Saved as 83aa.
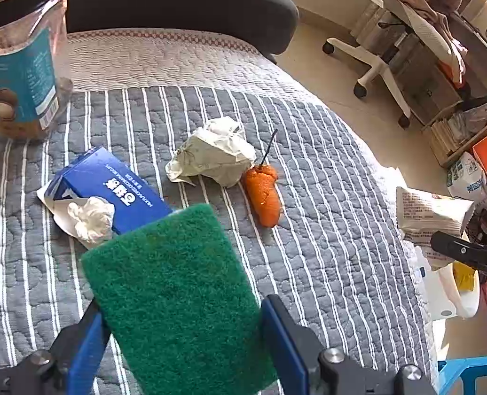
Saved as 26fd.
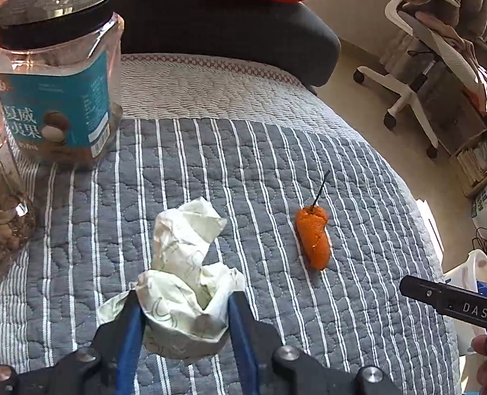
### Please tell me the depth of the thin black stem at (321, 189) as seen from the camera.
13.3 inches

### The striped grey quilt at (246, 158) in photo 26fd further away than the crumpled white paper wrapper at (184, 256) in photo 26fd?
yes

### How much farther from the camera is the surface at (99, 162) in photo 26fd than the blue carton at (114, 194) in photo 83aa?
1.5 inches

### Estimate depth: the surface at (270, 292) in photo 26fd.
9.8 inches

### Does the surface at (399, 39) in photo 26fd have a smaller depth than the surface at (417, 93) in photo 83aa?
yes

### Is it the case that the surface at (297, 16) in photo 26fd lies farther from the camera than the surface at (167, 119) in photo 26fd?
yes

